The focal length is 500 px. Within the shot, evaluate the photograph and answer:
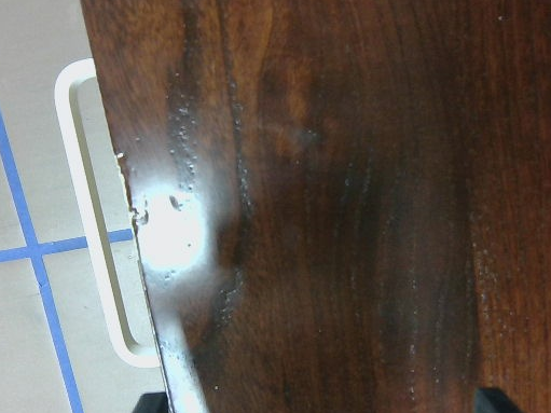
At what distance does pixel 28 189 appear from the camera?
1.403 feet

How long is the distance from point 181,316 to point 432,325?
95mm

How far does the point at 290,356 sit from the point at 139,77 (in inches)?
4.59

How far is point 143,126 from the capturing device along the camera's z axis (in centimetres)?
17.7

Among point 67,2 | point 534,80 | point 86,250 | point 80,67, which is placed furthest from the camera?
point 86,250

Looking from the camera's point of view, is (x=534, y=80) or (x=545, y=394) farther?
(x=545, y=394)

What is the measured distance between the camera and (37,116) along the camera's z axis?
418 millimetres

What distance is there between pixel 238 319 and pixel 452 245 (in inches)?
3.31

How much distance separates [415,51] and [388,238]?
0.07 meters

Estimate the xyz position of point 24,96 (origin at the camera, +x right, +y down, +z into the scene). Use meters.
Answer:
(-0.207, -0.090, 0.415)

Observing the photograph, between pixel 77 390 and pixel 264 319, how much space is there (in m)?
0.35

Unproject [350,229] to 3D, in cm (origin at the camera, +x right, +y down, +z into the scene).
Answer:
(2.8, 0.8, 18.2)

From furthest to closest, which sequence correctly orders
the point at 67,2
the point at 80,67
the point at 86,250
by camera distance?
the point at 86,250 > the point at 67,2 > the point at 80,67

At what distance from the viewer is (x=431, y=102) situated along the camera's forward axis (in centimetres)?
17.3

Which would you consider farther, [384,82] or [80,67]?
[80,67]

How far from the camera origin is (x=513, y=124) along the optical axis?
0.17 m

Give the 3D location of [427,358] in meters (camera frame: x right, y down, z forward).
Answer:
(0.058, 0.059, 0.190)

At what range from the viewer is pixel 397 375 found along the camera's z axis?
0.630ft

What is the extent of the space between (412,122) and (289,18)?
5.5 centimetres

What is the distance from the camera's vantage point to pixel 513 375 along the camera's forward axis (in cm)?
19.0

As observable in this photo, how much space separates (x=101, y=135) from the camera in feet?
1.38

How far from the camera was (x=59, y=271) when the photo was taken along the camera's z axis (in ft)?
1.44

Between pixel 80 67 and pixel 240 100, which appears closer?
pixel 240 100
